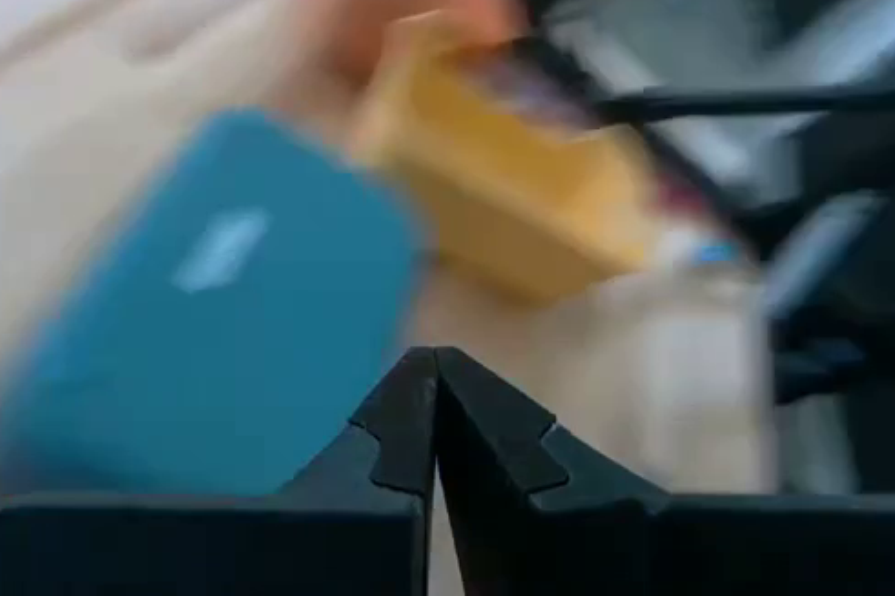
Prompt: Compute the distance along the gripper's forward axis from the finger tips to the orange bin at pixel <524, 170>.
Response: Around 37.4 cm

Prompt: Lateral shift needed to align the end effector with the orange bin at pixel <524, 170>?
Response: Right by 9.9 cm

